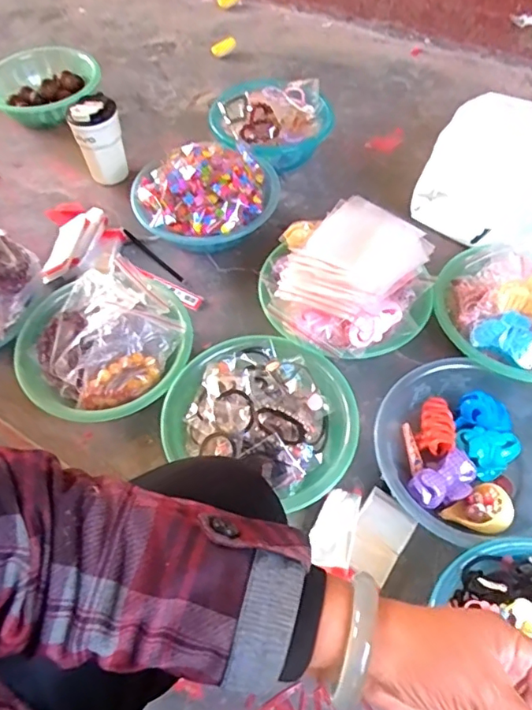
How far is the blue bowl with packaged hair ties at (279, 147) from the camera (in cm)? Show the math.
Endpoints: (222, 92), (319, 144)
True size ≈ 20.6 cm
Size in the image = √((319 - 222)² + (144 - 92)²) = 110 px
Focal length ≈ 520 px
Distance = focal length · true size / size in the image = 520 · 20.6 / 110 = 97.4 cm
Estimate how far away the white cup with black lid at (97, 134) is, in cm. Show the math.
Endpoints: (84, 97), (122, 182)
True size ≈ 16.6 cm
Size in the image = √((122 - 84)² + (182 - 97)²) = 93 px
Distance = focal length · true size / size in the image = 520 · 16.6 / 93 = 92.8 cm
